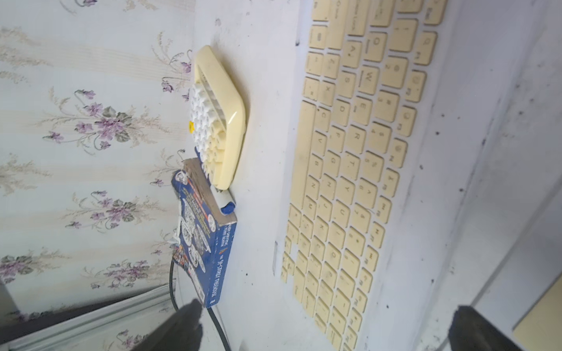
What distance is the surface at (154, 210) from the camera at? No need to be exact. 70 cm
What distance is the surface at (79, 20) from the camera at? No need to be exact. 43 cm
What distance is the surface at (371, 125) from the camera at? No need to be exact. 16 cm
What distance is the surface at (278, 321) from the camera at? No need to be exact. 30 cm
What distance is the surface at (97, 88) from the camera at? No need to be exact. 49 cm
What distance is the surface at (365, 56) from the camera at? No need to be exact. 15 cm
